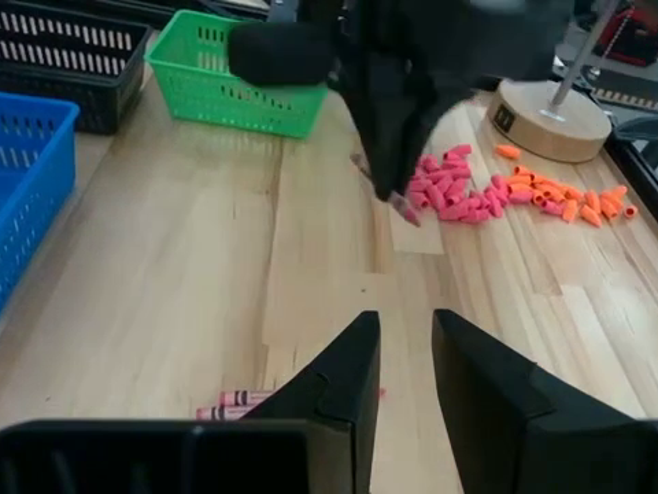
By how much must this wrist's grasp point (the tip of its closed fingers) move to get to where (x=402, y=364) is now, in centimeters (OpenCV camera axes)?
(2.6, 5.5, 17.0)

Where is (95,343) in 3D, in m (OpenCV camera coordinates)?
(-0.130, 0.054, 0.260)

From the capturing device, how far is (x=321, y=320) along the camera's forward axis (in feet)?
0.957

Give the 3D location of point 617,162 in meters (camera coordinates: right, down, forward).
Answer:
(0.341, -0.100, 0.494)

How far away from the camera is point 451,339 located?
91 mm

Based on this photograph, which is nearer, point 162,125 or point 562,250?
point 562,250

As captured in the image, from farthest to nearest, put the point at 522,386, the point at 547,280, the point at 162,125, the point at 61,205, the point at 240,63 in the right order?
the point at 162,125 → the point at 547,280 → the point at 61,205 → the point at 240,63 → the point at 522,386

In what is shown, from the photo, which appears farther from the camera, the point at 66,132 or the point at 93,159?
the point at 93,159

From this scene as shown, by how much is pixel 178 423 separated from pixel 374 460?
226 millimetres

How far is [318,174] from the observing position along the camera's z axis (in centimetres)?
39.4

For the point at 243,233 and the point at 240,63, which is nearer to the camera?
the point at 240,63

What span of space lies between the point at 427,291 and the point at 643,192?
313 mm

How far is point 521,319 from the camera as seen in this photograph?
0.317 meters

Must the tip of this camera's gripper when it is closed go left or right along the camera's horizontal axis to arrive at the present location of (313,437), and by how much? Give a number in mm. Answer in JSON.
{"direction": "left", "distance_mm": 22}

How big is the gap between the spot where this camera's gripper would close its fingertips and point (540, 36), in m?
0.155

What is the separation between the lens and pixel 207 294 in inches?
11.52

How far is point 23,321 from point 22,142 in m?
0.135

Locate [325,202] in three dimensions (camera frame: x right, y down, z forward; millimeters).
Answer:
(-2, -37, 371)

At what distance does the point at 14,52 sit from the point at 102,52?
0.244ft

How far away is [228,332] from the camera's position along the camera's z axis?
0.906 feet

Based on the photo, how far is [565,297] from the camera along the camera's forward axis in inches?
13.32

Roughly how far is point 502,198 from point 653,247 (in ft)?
0.522

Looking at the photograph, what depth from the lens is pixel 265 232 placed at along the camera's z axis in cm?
33.7

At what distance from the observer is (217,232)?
0.330 metres

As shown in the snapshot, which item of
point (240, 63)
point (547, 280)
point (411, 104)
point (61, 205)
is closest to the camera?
point (240, 63)

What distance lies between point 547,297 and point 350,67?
0.768 ft

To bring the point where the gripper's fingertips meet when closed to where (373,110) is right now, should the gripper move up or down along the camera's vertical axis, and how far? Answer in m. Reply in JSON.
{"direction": "up", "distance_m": 0.094}
